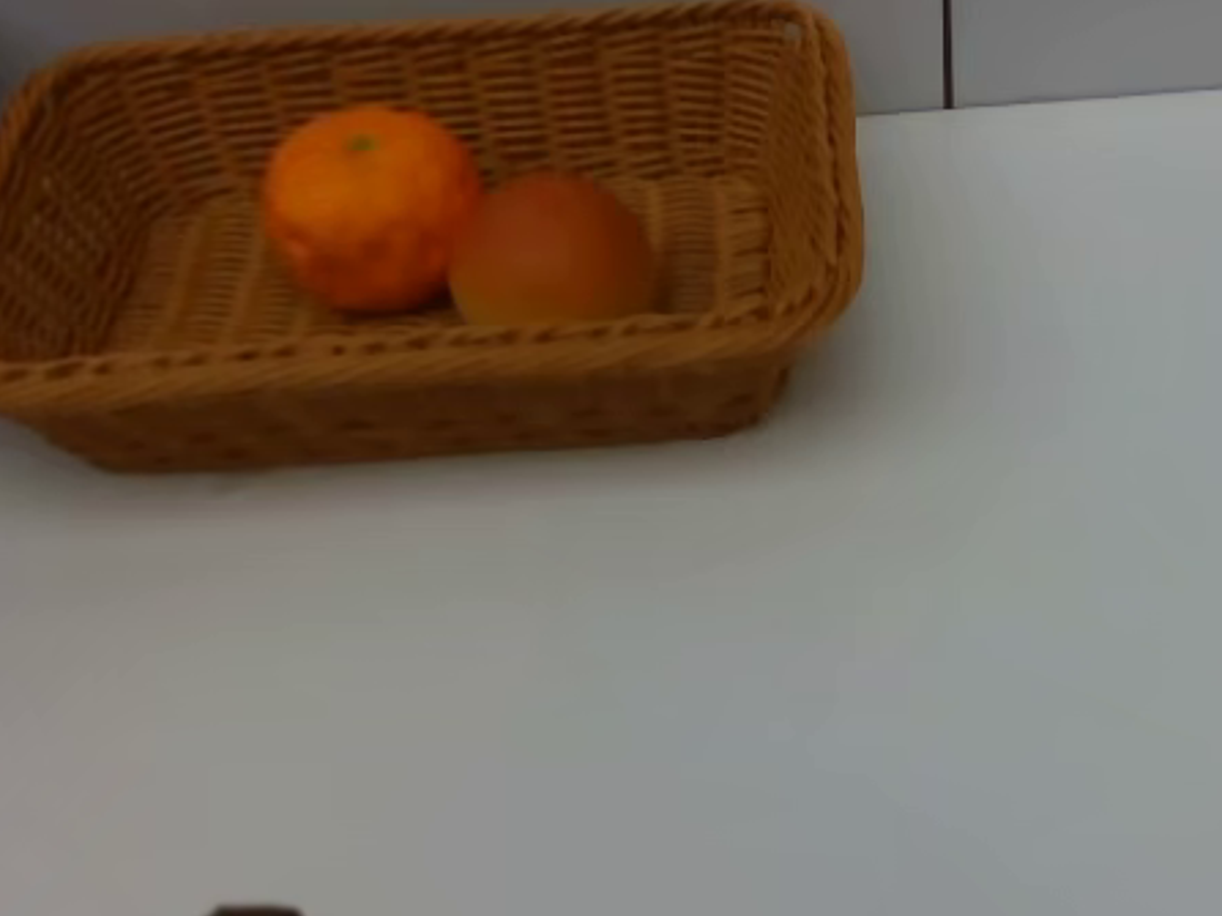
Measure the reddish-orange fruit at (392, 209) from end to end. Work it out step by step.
Physical size: about 6.8 cm
Endpoints: (263, 209), (474, 209)
Size in the image = 474 - 263 = 211 px
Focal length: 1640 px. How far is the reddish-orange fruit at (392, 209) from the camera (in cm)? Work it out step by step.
Depth = focal length * physical size / size in the image = 1640 * 6.8 / 211 = 52.9 cm
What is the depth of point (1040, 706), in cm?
46.7
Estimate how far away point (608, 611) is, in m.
0.504
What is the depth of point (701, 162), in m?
0.638
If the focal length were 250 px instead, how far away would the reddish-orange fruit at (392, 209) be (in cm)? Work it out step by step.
Depth = focal length * physical size / size in the image = 250 * 6.8 / 211 = 8.1 cm
